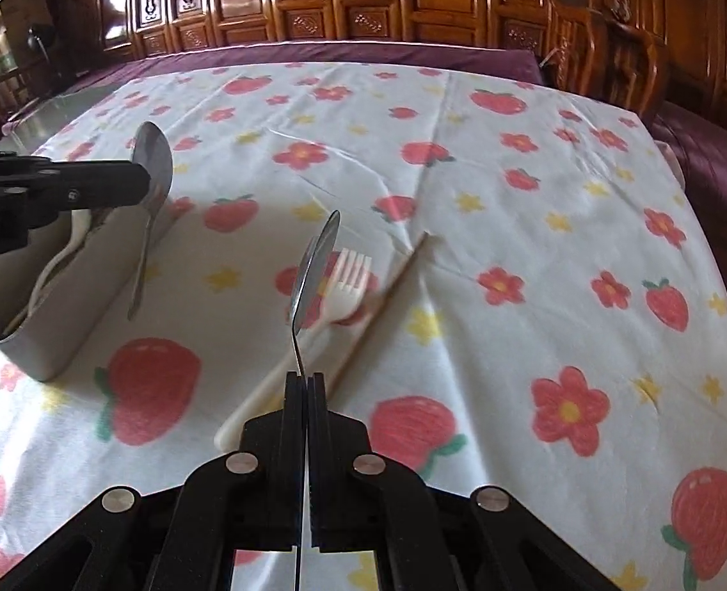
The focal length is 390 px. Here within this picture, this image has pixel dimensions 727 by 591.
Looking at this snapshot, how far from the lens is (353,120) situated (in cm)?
43.4

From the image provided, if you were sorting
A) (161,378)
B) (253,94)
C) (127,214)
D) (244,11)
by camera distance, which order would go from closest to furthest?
1. (161,378)
2. (127,214)
3. (253,94)
4. (244,11)

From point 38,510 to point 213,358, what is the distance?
0.541ft

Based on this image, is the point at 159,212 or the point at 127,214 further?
the point at 159,212

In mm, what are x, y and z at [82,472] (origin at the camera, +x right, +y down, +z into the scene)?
(-169, 113, 180)

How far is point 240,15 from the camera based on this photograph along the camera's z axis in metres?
1.11

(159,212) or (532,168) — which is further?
(532,168)

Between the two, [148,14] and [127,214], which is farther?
[148,14]

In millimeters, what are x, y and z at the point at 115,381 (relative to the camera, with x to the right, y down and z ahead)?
(-165, 60, 223)

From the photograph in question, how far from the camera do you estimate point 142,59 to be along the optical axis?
126.8 centimetres

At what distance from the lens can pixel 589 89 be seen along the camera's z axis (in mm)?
555

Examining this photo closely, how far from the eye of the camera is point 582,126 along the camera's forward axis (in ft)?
1.43

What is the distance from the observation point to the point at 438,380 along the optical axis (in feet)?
0.74

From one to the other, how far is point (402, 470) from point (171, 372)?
0.20 m

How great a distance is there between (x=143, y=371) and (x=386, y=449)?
0.538 feet

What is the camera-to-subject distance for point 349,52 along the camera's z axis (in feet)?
3.15

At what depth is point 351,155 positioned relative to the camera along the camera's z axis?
1.250 feet

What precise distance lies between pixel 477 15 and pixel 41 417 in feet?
4.32

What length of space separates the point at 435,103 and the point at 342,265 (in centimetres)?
32.0

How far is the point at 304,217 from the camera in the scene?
321 mm

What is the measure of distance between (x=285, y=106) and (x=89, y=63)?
1.76 m

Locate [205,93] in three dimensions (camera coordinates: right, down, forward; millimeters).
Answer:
(-248, -333, 546)

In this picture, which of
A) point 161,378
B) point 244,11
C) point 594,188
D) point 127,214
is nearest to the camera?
point 161,378
